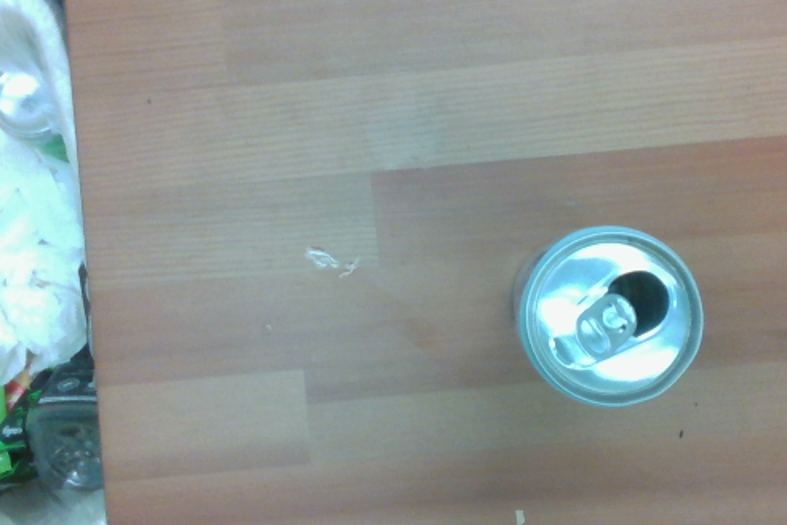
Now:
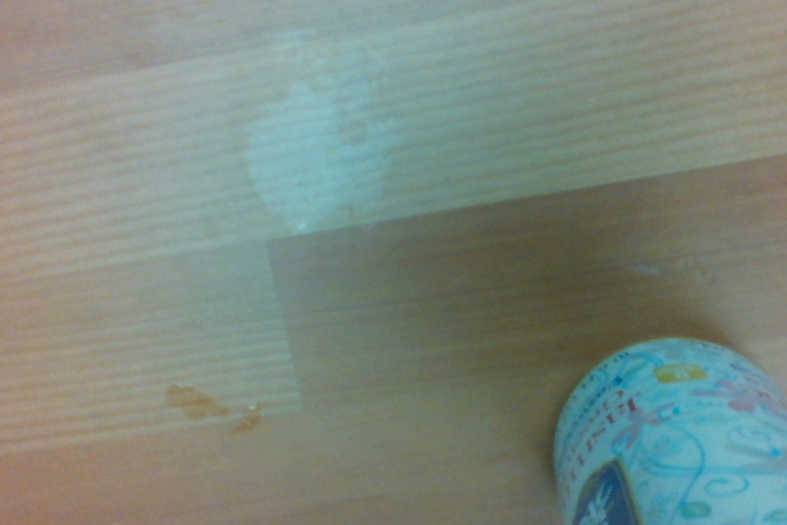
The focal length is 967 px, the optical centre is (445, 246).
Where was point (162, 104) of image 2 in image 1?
[326, 97]
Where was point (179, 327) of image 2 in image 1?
[319, 214]
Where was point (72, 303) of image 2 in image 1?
[264, 197]
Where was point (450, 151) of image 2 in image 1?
[471, 133]
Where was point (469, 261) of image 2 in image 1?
[476, 191]
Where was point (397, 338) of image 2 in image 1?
[434, 230]
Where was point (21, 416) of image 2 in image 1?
[226, 257]
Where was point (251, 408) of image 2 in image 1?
[352, 263]
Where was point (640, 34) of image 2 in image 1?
[571, 83]
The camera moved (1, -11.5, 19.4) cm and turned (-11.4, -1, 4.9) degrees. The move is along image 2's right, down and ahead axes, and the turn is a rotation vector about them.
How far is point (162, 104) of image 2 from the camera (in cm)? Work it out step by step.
Same point in image 1: (326, 97)
Lens distortion: small
Corrected for the turn = (326, 97) rotated by (11.4, 1, -4.9) degrees = (316, -97)
Shift in y = -97 - 104 = -201 px
Pixels from centre = -97 - 246 = -343 px
Depth = (focal length * move down - pixels from centre * move ahead) / shift = (967 * (-11.5) - (-343) * 19.4) / (-201) = (-11120.5 - (-6654.2)) / (-201) = -4466.3 / (-201) = 22.2 cm
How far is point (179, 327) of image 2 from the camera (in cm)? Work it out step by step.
Same point in image 1: (319, 214)
Lens distortion: small
Corrected for the turn = (319, 214) rotated by (11.4, 1, -4.9) degrees = (322, 29)
Shift in y = 29 - 327 = -298 px
Pixels from centre = 29 - 246 = -217 px
Depth = (focal length * move down - pixels from centre * move ahead) / shift = (967 * (-11.5) - (-217) * 19.4) / (-298) = (-11120.5 - (-4209.8)) / (-298) = -6910.7 / (-298) = 23.2 cm
